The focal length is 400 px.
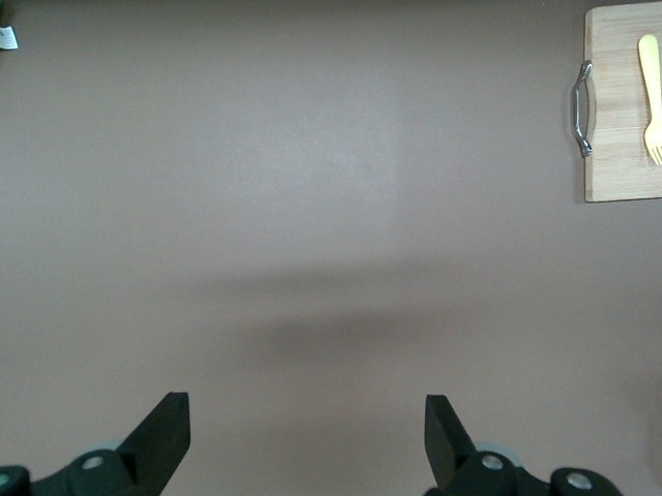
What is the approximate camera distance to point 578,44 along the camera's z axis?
508 millimetres

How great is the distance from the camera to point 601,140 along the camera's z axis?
518 mm

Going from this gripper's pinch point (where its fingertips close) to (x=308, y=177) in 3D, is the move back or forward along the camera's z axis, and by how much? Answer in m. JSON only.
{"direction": "forward", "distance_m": 0.357}

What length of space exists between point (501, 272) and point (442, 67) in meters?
0.279

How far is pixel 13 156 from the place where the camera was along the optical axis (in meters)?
0.512

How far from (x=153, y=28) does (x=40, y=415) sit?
21.41 inches

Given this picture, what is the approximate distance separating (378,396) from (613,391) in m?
0.335

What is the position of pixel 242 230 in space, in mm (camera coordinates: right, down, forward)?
(-121, -28, 528)

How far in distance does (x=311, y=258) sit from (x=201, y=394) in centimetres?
24.5

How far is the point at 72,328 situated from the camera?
1.772ft

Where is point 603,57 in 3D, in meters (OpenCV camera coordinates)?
(0.343, -0.249, 0.506)

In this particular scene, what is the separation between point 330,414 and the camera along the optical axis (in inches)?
22.05

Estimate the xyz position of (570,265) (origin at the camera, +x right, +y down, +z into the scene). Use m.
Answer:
(0.321, 0.017, 0.541)

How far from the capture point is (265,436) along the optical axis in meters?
0.562

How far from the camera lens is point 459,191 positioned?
1.730ft

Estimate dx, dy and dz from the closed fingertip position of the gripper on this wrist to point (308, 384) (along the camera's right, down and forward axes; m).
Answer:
(-0.025, 0.121, 0.390)

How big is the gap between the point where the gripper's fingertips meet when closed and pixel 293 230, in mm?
379

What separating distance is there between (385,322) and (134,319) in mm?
339

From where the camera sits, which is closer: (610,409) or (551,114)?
(551,114)

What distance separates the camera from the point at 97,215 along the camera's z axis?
523mm

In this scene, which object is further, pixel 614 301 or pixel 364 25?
pixel 614 301

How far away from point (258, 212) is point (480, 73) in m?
0.337

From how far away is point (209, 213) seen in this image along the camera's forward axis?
525 millimetres

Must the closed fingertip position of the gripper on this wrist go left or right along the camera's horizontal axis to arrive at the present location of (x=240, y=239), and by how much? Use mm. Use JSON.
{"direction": "left", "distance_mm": 113}

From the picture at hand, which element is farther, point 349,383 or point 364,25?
point 349,383
